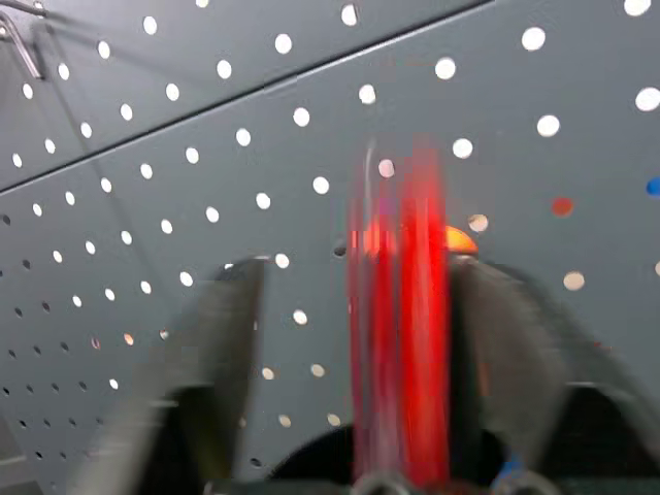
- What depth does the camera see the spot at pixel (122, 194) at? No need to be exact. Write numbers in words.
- nineteen centimetres
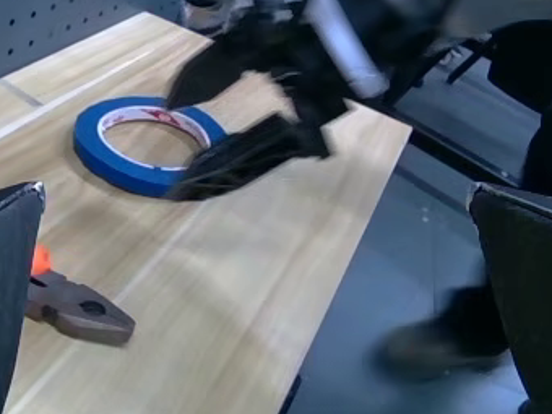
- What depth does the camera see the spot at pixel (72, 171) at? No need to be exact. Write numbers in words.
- forty centimetres
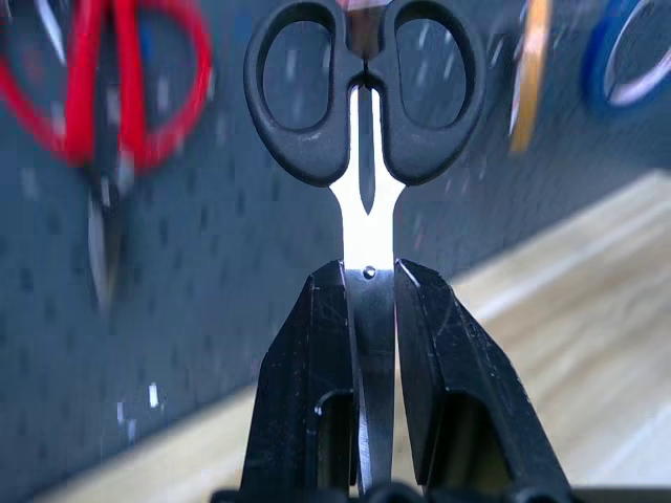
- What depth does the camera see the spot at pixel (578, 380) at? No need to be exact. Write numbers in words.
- thirty-two centimetres
